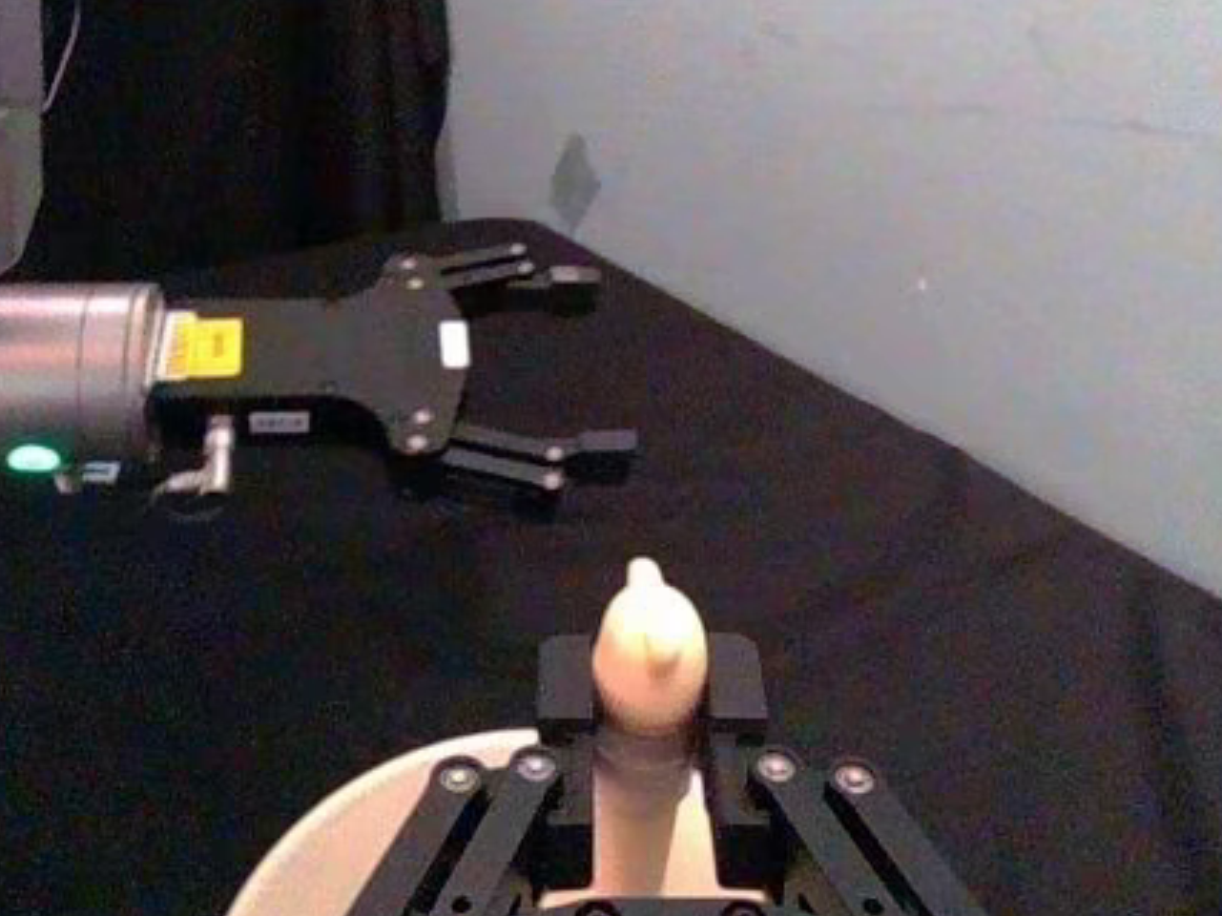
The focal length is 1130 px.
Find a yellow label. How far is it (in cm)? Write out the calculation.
Location: (204, 347)
Edge pixels: (167, 347), (241, 347)
Apparent size = 241 - 167 = 74 px
Physical size ≈ 2.2 cm
Distance from the camera = focal length × physical size / apparent size = 1130 × 2.2 / 74 = 33.6 cm
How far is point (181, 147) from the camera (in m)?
0.929
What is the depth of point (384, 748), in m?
0.377
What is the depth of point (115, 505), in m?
0.509
